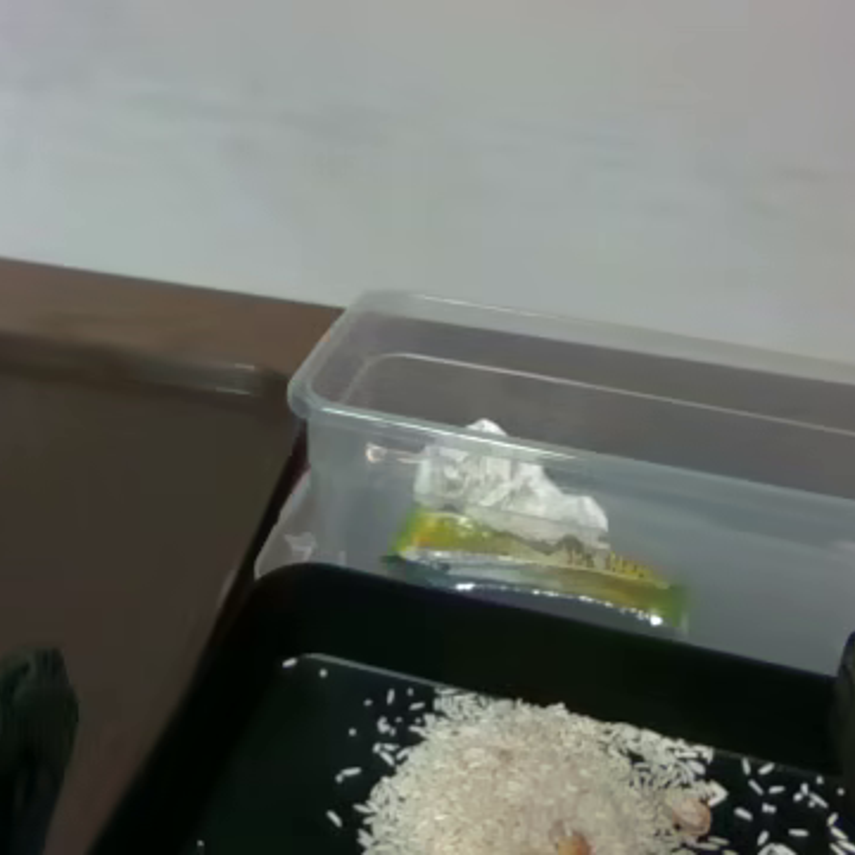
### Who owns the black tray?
The photo does not show who owns the black tray.

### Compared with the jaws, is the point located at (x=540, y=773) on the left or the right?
Right.

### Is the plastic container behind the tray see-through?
Yes, the plastic container is see-through.

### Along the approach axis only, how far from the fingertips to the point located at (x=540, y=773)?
13 centimetres.

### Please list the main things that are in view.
Black tray, white grains, clear plastic container, crumpled white material, yellow-green wrapper, brown surface, pale wall

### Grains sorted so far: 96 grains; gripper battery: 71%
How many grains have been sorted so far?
96 grains

